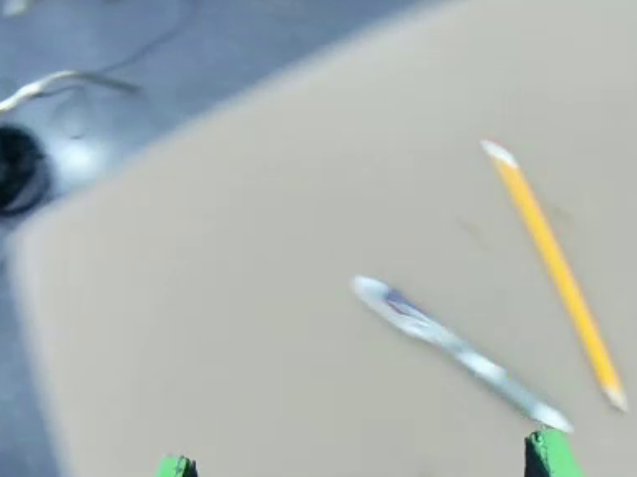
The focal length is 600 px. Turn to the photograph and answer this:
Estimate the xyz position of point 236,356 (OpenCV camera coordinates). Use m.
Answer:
(-0.052, 0.074, 0.368)

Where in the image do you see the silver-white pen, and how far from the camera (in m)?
[461,358], 0.328 m

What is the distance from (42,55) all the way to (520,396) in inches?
80.10

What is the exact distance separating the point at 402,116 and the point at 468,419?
202 millimetres

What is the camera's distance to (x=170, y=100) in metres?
1.636

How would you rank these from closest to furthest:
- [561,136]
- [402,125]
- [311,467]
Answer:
[311,467]
[561,136]
[402,125]

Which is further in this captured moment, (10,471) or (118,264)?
(10,471)

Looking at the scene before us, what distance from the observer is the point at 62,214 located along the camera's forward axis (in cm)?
44.5

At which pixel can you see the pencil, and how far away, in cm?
(553, 269), 33.4 cm

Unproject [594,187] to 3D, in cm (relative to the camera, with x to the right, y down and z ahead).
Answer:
(17.2, -3.4, 34.8)

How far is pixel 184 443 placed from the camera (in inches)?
14.03

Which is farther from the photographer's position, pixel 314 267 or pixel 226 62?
pixel 226 62

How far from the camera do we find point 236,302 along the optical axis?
14.99 inches

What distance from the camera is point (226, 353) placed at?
0.370m

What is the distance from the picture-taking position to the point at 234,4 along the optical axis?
5.611ft

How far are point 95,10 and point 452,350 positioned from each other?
196.1 centimetres

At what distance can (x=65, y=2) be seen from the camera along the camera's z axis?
1951mm

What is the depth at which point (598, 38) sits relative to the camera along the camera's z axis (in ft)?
1.257

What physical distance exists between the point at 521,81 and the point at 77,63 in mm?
1760
